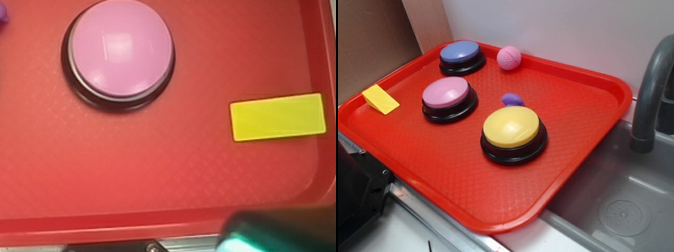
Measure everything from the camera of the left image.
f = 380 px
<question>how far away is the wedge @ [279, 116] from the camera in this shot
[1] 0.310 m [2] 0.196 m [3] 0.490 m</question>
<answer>[1] 0.310 m</answer>
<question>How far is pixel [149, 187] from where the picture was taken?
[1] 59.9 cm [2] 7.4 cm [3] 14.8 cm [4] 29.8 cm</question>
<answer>[4] 29.8 cm</answer>
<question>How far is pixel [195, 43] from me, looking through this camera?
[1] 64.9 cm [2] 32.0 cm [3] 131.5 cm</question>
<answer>[2] 32.0 cm</answer>
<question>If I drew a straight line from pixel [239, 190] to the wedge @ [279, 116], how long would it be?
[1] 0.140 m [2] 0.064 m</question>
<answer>[2] 0.064 m</answer>
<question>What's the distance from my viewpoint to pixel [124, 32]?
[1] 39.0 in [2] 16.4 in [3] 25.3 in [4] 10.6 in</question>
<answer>[4] 10.6 in</answer>
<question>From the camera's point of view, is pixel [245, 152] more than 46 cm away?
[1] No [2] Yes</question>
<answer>[1] No</answer>
